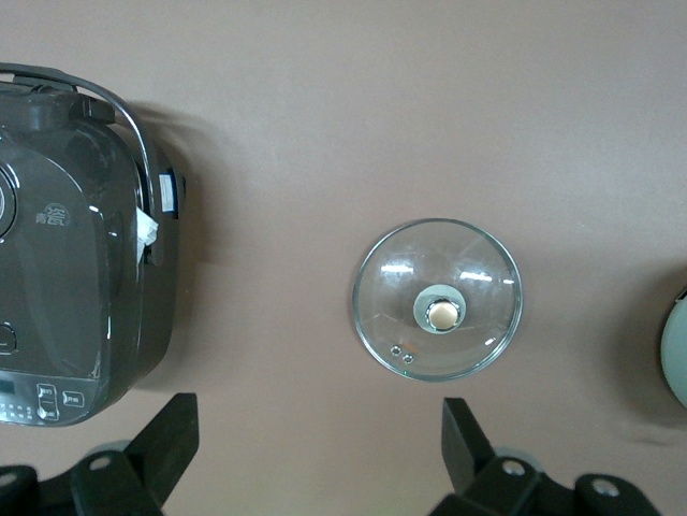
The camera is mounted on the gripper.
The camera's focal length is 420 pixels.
### Determine the physical width of the lid at 437,292. Round it.
~24 centimeters.

### Find the depth of the lid at 437,292. Round it.
~56 centimeters.

